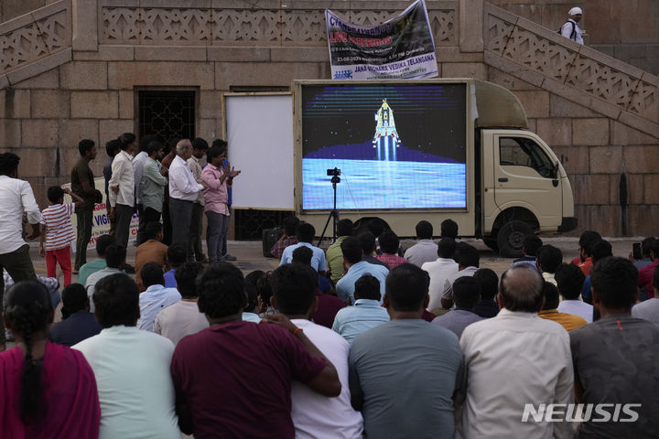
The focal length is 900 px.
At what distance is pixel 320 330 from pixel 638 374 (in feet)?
5.17

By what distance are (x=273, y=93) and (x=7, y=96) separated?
217 inches

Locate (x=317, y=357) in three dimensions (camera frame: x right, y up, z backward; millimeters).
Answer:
(-58, -649, -4250)

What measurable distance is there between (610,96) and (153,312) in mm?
13691

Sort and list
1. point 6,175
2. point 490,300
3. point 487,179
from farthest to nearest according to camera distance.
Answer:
point 487,179 > point 6,175 > point 490,300

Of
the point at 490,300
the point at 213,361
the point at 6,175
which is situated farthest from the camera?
the point at 6,175

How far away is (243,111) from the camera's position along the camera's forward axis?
15312 mm

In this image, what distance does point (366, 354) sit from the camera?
4496mm

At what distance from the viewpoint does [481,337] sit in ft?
14.9

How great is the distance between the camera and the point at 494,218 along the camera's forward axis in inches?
611

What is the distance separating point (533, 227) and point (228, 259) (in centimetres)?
538

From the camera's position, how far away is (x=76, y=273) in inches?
524

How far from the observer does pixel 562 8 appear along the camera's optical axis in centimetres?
2216

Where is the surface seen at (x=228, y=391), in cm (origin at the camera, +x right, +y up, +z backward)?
(-46, -78, -407)

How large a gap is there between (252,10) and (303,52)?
1.29m

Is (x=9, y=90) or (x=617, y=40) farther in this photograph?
(x=617, y=40)

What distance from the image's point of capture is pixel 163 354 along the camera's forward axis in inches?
168

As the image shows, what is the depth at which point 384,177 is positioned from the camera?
15172 mm

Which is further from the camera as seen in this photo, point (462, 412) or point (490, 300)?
point (490, 300)

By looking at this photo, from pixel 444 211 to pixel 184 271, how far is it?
9694mm

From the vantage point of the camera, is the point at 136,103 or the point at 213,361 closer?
the point at 213,361

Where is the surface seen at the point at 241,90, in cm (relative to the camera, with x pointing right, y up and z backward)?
(-177, 259, -1805)

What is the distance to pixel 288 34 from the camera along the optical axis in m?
17.8
